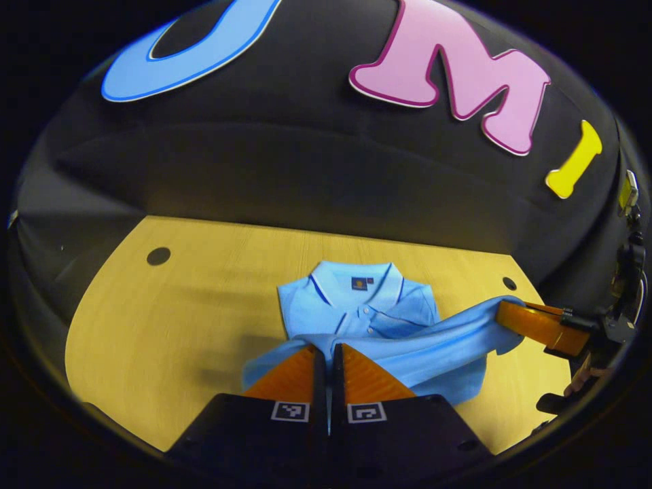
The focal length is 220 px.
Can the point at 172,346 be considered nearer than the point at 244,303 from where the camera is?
Yes

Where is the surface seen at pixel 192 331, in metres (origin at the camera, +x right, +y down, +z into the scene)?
(-0.191, 0.140, 0.244)

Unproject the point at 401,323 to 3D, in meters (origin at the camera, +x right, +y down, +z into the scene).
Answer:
(0.119, 0.142, 0.308)

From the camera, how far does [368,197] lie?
357mm

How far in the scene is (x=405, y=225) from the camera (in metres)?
0.42

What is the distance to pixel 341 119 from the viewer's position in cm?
23.8

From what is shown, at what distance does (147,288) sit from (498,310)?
504mm

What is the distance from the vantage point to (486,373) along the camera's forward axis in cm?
22.7

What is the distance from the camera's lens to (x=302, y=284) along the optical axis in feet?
1.15

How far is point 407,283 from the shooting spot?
0.38 metres

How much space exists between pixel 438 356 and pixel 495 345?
74 mm

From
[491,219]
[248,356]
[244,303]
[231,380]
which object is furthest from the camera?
[491,219]

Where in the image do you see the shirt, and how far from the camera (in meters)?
(359, 308), 0.324 meters

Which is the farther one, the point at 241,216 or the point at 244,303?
the point at 241,216

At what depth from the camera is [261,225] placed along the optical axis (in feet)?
1.52

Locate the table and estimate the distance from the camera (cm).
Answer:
(183, 319), 25.6 cm

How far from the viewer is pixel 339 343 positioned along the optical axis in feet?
0.43

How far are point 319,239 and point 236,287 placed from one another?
8.17 inches

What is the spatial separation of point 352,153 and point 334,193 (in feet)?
0.29
